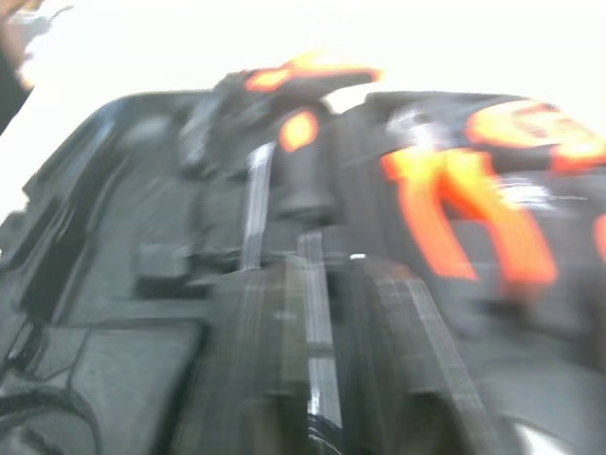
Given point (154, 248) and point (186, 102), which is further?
point (186, 102)

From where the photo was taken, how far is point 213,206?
16.9cm

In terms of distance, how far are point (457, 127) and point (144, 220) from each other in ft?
0.56

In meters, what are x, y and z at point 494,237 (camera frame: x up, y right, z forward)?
(-0.004, 0.075, 0.146)

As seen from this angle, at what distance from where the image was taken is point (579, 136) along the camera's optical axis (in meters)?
0.20

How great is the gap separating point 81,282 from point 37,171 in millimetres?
80

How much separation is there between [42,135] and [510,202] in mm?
283

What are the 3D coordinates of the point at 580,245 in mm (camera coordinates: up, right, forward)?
(-7, 108, 144)

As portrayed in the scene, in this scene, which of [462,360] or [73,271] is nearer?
[462,360]

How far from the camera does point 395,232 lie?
0.409 ft

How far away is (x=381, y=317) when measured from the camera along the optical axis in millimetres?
72

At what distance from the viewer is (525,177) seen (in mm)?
174

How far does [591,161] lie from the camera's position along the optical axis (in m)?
0.18

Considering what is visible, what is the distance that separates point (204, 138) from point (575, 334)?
19.2cm

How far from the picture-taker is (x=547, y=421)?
10.5 centimetres

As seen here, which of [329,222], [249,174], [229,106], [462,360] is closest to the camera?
[462,360]

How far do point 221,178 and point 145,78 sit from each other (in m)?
0.19

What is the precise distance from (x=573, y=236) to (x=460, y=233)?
45 mm

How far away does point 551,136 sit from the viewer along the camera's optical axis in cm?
19.5

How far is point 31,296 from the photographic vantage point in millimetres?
142

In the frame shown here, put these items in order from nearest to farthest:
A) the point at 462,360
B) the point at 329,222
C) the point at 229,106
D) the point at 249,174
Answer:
1. the point at 462,360
2. the point at 329,222
3. the point at 249,174
4. the point at 229,106

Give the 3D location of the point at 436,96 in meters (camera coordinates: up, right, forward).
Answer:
(0.082, 0.082, 0.230)

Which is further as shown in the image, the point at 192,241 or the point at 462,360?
the point at 192,241
